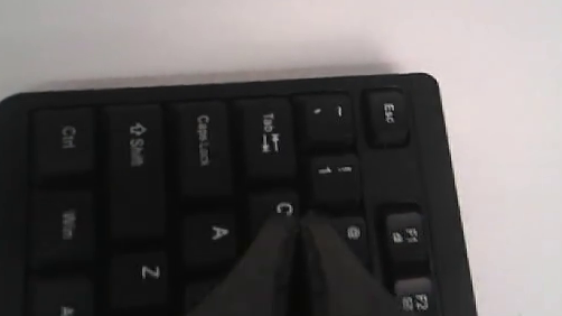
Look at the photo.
### How much farther forward along the gripper's pointing direction is the keyboard seen at <118, 201> than the fingertips? Report lengths in centimetres.
About 3.6 centimetres

### Relative to my fingertips, how far to the side is the keyboard seen at <118, 201>? Report lengths in centimetres.
Left: 4.9 centimetres

